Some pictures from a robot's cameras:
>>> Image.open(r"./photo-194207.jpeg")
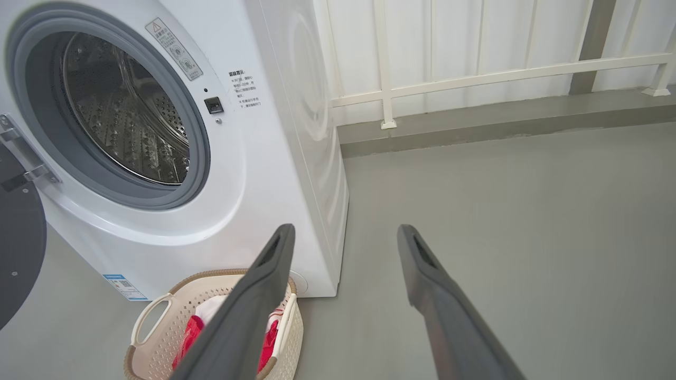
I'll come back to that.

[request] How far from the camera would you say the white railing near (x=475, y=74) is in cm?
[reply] About 116.8 centimeters
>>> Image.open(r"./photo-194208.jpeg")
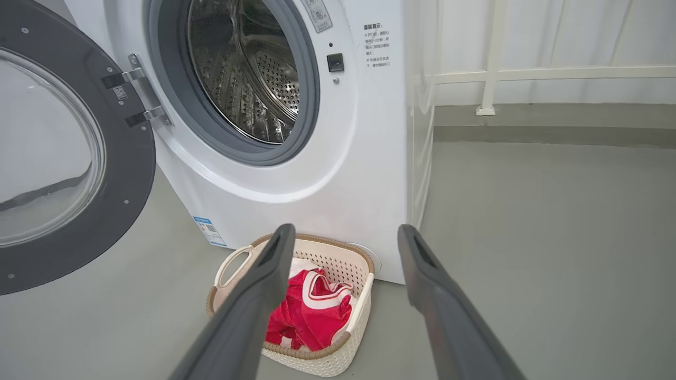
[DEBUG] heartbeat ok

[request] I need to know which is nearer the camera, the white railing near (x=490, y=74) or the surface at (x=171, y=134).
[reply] The surface at (x=171, y=134)
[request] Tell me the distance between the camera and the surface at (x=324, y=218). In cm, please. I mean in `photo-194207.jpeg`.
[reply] About 54.6 centimeters
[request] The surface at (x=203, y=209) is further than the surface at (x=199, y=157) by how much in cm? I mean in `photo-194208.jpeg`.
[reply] About 10.6 centimeters
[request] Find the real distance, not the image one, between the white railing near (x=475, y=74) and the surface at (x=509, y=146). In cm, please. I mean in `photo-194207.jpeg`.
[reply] About 38.1 centimeters
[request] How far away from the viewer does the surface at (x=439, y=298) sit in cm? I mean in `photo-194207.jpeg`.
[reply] About 7.3 centimeters
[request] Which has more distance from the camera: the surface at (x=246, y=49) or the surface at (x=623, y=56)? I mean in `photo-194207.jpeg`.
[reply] The surface at (x=623, y=56)
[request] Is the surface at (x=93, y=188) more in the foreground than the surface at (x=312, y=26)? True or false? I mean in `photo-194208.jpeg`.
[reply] False
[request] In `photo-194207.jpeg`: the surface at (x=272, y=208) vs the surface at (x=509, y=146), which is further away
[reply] The surface at (x=509, y=146)
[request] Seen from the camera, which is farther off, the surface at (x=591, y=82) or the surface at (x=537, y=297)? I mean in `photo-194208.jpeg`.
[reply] The surface at (x=591, y=82)
